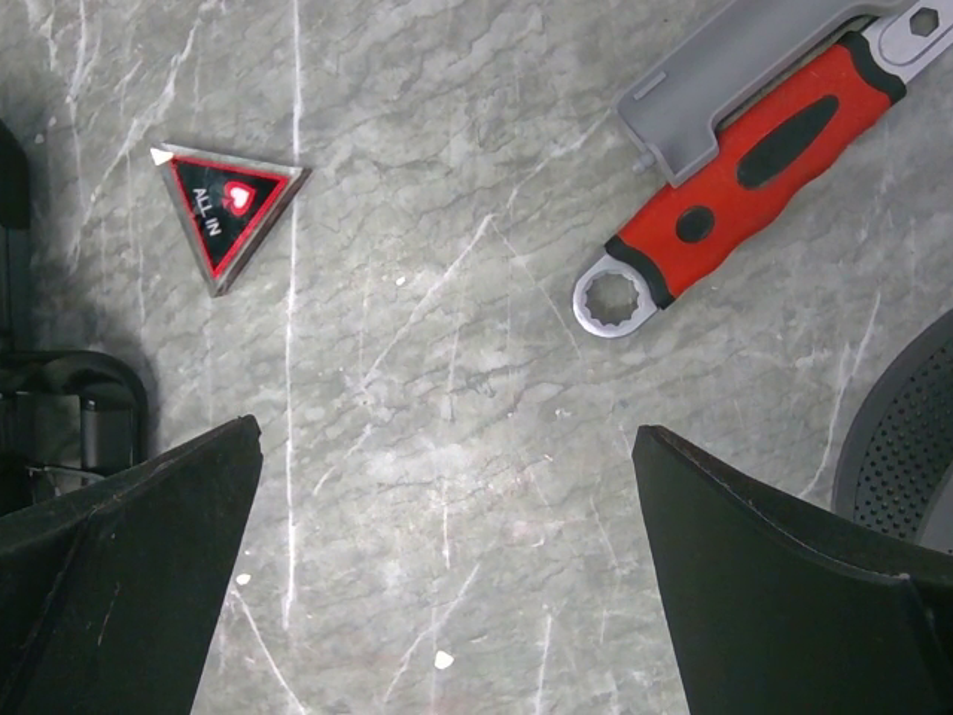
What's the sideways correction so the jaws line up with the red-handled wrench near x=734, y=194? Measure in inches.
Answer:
Right: 3.9 in.
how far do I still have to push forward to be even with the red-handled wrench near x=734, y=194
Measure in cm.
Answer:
~10.9 cm.
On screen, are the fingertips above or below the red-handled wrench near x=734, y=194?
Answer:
Below.
